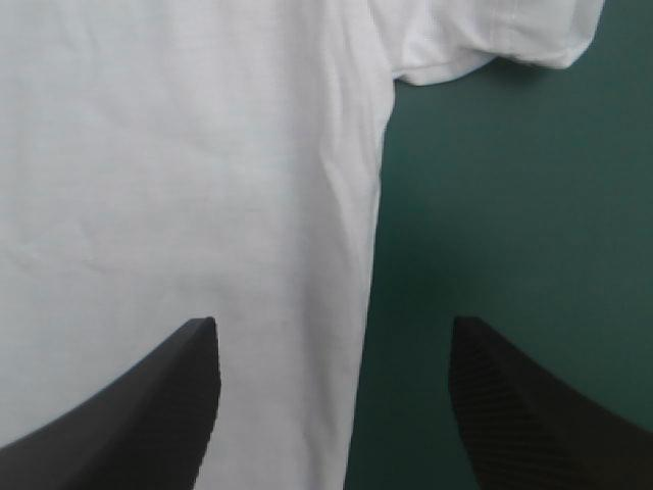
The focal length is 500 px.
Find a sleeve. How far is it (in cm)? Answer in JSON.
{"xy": [434, 40], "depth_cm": 17.1}
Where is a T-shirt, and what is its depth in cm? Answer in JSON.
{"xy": [191, 143], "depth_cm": 17.7}
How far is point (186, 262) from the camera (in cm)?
18.2
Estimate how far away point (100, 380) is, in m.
0.188
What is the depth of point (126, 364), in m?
0.187
